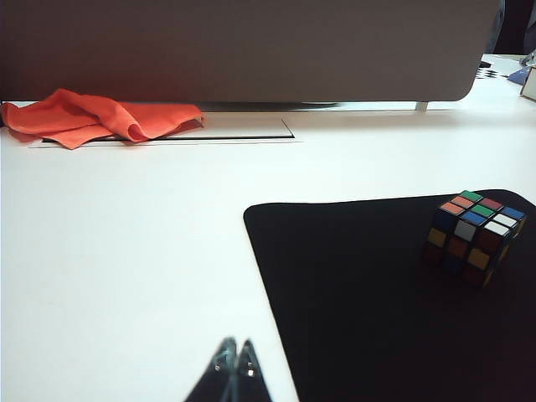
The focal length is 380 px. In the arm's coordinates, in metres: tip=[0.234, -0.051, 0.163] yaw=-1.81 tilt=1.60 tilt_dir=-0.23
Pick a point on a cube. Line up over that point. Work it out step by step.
Cube: pixel (473, 230)
Spot straight below the gripper: below the image
Error right in the image ≈ 0.178 m
Error up in the image ≈ 0.212 m
Image right, in the arm's axes = (cos(yaw), sin(yaw)) = (cos(-1.81), sin(-1.81)) = (-0.237, -0.972)
Image up, in the arm's axes = (-sin(yaw), cos(yaw)) = (0.972, -0.237)
Move = error right × image right + error up × image up = 0.178 × (-0.237, -0.972) + 0.212 × (0.972, -0.237) = (0.164, -0.223) m
Target = tip + move = (0.234, -0.051) + (0.164, -0.223) = (0.398, -0.274) m
Length of the move = √(0.164² + (-0.223)²) = 0.277 m
Lined up already (within 0.02 m)? 0.277 ≥ 0.02, so no
